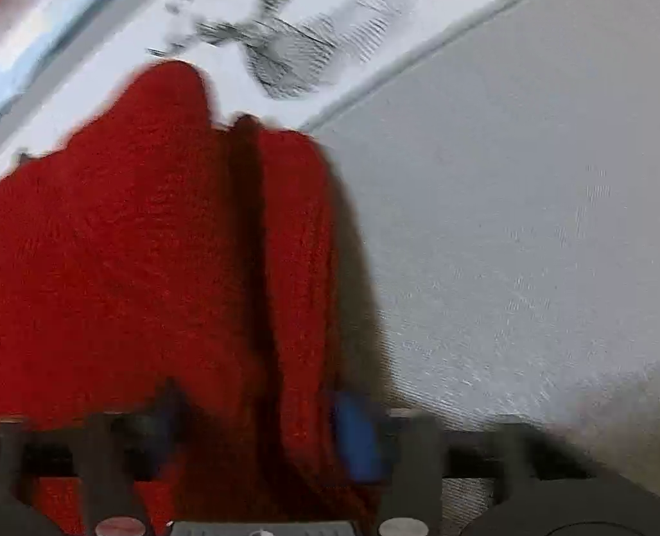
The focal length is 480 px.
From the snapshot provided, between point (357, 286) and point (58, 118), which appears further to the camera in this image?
point (58, 118)

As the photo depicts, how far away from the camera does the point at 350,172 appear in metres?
0.242

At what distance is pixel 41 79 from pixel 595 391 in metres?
0.664

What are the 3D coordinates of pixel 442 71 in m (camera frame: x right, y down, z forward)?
(0.063, -0.105, 0.241)

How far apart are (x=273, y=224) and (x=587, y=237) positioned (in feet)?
0.422

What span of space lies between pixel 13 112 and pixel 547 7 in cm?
63.1

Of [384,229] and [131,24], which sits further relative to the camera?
[131,24]

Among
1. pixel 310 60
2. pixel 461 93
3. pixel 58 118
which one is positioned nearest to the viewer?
pixel 461 93

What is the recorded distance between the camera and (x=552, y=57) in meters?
0.215

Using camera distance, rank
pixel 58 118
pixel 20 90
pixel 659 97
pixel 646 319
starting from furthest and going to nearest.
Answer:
pixel 20 90 → pixel 58 118 → pixel 659 97 → pixel 646 319

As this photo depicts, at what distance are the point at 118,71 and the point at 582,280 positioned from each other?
0.430 metres

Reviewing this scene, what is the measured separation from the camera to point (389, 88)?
25.2 cm

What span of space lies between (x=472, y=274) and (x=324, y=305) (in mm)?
69

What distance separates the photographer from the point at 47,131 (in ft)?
1.439

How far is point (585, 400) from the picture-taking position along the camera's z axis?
0.158m

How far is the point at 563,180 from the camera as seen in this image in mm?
192

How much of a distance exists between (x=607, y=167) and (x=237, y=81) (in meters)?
0.242

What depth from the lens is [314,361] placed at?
0.501 feet

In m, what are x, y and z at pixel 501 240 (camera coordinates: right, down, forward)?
(0.073, -0.012, 0.196)

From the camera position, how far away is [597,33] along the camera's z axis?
0.682ft

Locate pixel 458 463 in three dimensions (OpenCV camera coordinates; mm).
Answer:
(25, 36, 83)

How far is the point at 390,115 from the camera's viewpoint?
245 mm

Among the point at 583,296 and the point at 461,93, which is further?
the point at 461,93
